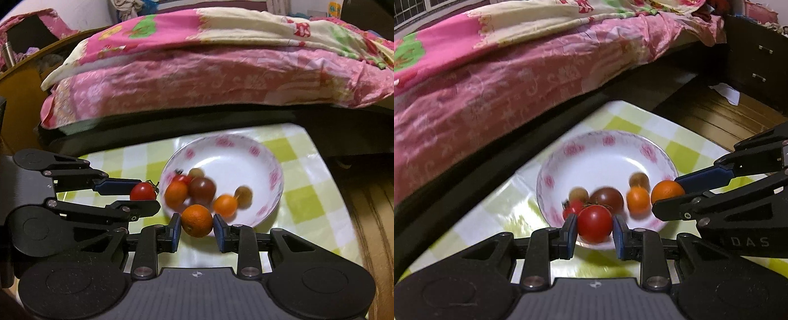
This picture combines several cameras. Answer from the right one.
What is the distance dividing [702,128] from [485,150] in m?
0.83

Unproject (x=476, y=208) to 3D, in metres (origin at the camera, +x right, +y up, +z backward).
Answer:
(-0.167, -0.069, -0.267)

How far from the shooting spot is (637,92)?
0.49 meters

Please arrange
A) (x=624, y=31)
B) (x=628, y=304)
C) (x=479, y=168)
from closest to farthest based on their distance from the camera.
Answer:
(x=628, y=304) < (x=479, y=168) < (x=624, y=31)

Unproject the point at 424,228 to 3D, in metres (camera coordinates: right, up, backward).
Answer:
(-0.242, -0.096, -0.221)

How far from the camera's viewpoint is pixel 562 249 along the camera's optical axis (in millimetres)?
102

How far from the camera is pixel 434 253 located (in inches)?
8.53

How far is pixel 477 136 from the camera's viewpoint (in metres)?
0.26

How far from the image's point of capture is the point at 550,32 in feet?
1.01

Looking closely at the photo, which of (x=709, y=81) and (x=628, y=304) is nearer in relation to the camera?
(x=628, y=304)

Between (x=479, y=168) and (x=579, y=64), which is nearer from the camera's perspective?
(x=479, y=168)

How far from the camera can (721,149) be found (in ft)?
1.04

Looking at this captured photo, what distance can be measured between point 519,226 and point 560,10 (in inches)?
15.27

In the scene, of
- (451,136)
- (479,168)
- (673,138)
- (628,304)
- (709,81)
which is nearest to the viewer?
(628,304)

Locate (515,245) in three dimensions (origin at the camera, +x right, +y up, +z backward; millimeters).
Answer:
(-37, -41, -90)

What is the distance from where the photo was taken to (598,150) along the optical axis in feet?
1.05

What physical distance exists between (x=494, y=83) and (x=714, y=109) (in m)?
1.01

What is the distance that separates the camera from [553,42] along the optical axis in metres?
0.31

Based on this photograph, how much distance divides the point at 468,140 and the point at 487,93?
68mm

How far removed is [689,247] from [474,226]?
0.895ft

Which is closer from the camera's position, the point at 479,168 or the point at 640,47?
the point at 479,168

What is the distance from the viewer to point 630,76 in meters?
0.44

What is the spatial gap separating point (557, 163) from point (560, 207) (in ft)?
0.22
